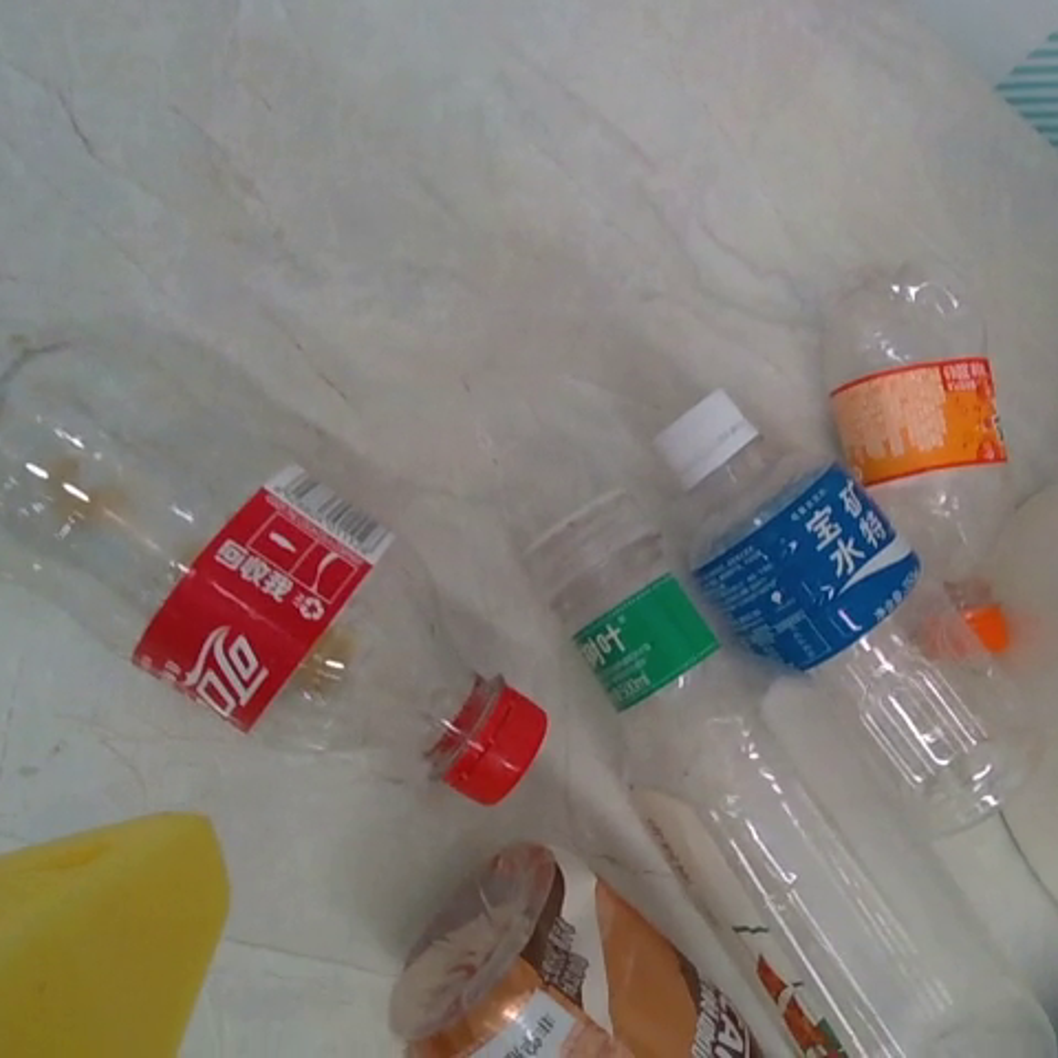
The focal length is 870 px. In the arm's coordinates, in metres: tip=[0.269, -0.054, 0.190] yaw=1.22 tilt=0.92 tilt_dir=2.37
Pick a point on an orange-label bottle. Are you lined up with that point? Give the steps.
Orange-label bottle: at (922, 417)
Where the gripper would land, going straight down: (353, 855)
Error right in the image: about 0.179 m
Error up in the image: about 0.152 m
Image right, in the arm's axes = (cos(yaw), sin(yaw)) = (cos(1.22), sin(1.22)) = (0.344, 0.939)
Image up, in the arm's axes = (-sin(yaw), cos(yaw)) = (-0.939, 0.344)
Move = error right * image right + error up * image up = 0.179 * (0.344, 0.939) + 0.152 * (-0.939, 0.344) = (-0.081, 0.220) m
Goal = tip + move = (0.269, -0.054) + (-0.081, 0.220) = (0.188, 0.166) m
Length of the move = sqrt((-0.081)^2 + 0.220^2) = 0.234 m
Lined up (within 0.02 m)? 0.234 >= 0.02, so no
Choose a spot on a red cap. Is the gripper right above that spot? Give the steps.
Red cap: at (492, 761)
Where the gripper would land, going straight down: (353, 855)
Error right in the image: about 0.025 m
Error up in the image: about 0.023 m
Image right, in the arm's axes = (cos(yaw), sin(yaw)) = (cos(1.22), sin(1.22)) = (0.344, 0.939)
Image up, in the arm's axes = (-sin(yaw), cos(yaw)) = (-0.939, 0.344)
Move = error right * image right + error up * image up = 0.025 * (0.344, 0.939) + 0.023 * (-0.939, 0.344) = (-0.013, 0.031) m
Goal = tip + move = (0.269, -0.054) + (-0.013, 0.031) = (0.256, -0.023) m
Length of the move = sqrt((-0.013)^2 + 0.031^2) = 0.034 m
Lined up (within 0.02 m)? 0.034 >= 0.02, so no
